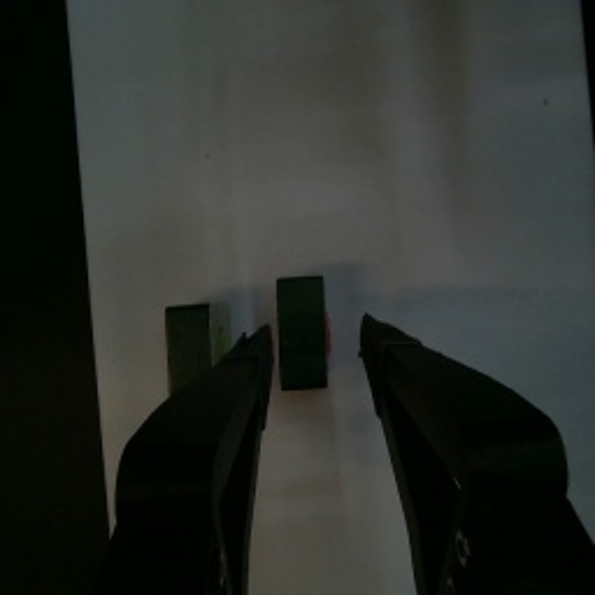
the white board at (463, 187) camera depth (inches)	7.5
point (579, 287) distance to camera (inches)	7.4
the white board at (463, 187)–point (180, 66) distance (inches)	6.3
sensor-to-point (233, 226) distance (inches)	7.6
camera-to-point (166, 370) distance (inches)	7.6
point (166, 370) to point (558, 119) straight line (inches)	9.0
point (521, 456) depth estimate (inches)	2.8
